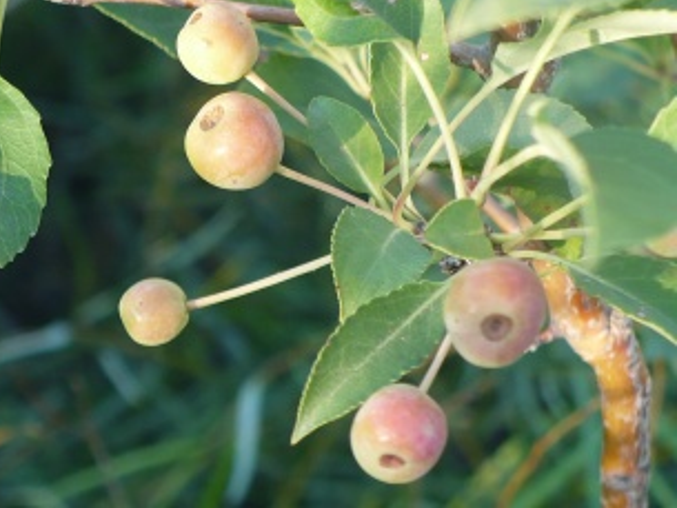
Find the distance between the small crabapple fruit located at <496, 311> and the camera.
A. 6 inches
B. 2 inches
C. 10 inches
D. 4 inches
C
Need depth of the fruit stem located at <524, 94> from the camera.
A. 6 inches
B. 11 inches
B
